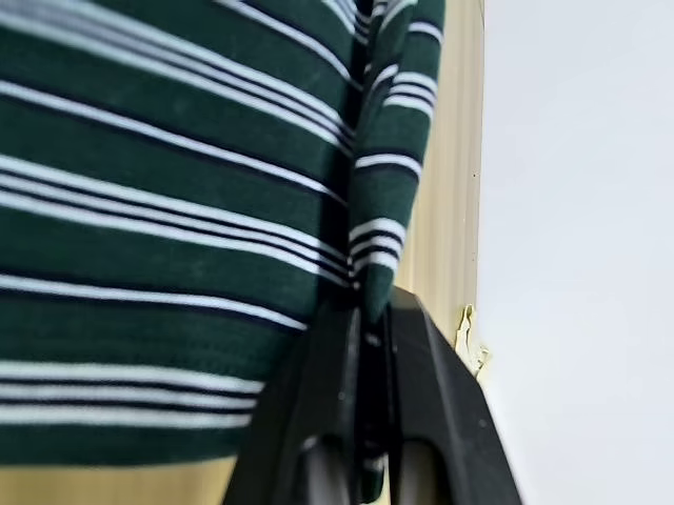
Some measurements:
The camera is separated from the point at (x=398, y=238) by 8.6 cm.
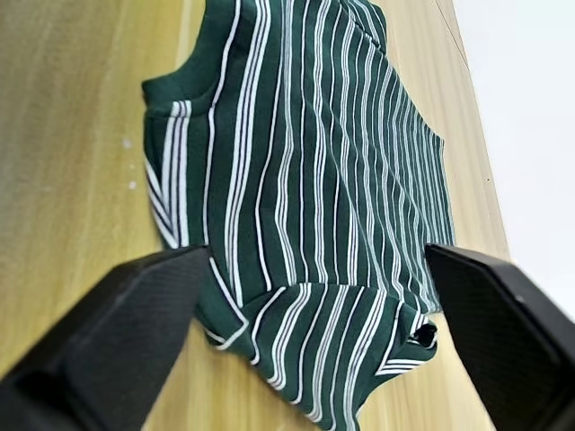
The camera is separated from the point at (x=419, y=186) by 38.4 cm.
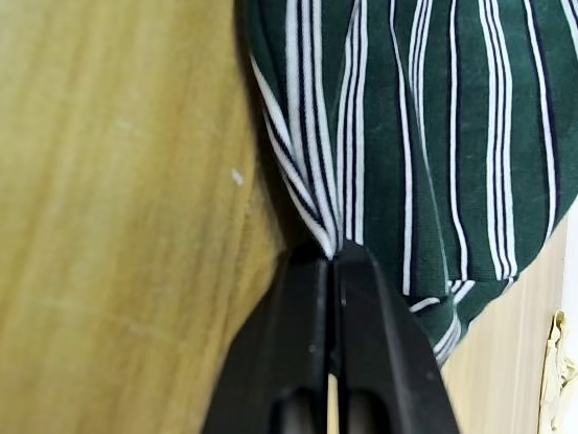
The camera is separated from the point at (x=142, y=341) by 6.8 cm.
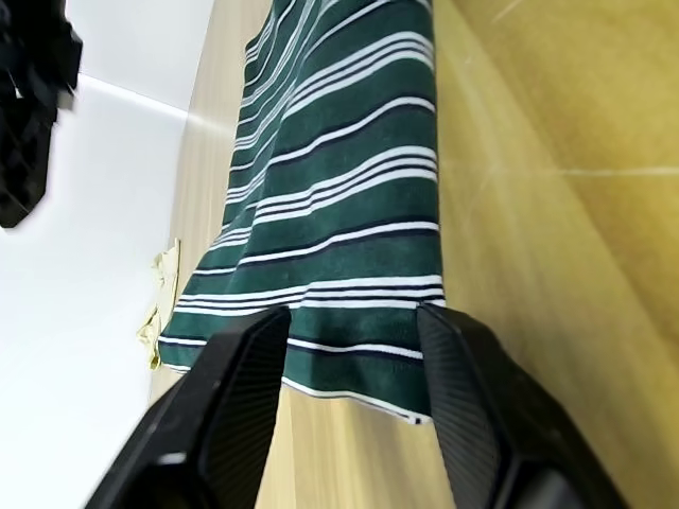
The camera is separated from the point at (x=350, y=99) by 14.1 cm.
